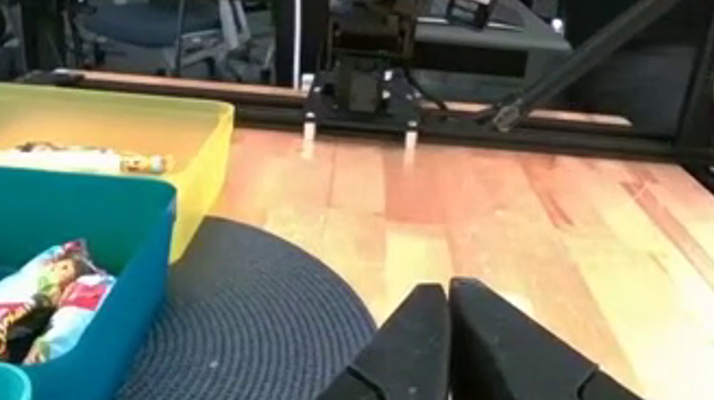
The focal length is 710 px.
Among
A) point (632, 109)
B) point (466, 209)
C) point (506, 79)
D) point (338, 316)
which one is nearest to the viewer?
point (338, 316)

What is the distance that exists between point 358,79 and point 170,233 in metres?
0.37

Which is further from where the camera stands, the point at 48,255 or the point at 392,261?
the point at 392,261

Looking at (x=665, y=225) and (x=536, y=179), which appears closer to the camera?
(x=665, y=225)

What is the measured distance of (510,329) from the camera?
0.279 feet

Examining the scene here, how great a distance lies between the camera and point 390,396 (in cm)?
6.8

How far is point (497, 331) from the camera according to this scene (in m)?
0.08

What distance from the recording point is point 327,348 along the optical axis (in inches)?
15.52

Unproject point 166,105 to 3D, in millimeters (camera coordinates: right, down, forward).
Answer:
(-163, -81, 602)

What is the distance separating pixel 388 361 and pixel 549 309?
0.40m

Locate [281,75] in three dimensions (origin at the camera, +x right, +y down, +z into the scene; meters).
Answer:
(-0.111, -0.186, 1.044)

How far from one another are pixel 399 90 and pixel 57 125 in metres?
0.37

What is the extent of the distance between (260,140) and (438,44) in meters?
0.43

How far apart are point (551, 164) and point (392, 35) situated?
21.1cm

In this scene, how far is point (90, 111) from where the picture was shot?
0.61 m

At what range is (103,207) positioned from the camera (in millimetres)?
428

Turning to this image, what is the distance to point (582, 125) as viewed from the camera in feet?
2.65

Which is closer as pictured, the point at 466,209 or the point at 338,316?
the point at 338,316

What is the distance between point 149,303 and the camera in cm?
39.2

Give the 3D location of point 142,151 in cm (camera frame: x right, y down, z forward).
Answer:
(-18.6, -4.3, 61.1)

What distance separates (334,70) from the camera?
0.76 metres

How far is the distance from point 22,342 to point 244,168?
0.32 m

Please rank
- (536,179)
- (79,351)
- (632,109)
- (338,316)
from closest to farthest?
(79,351) < (338,316) < (536,179) < (632,109)
